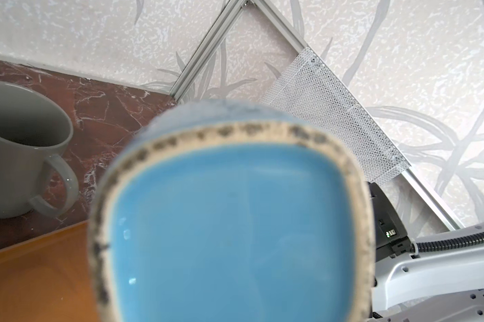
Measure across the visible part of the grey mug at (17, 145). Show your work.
Real size ≈ 13.3 cm
Edges: (11, 217), (23, 87)
Apparent size = √((23 − 11)² + (217 − 87)²) = 131 px
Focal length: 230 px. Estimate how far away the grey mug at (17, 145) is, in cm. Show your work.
Depth = focal length × real size ÷ apparent size = 230 × 13.3 ÷ 131 = 23.4 cm
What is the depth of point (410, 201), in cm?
60.9
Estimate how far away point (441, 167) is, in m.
0.574
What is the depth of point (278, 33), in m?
0.649
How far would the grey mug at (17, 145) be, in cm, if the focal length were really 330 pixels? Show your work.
Depth = focal length × real size ÷ apparent size = 330 × 13.3 ÷ 131 = 33.5 cm
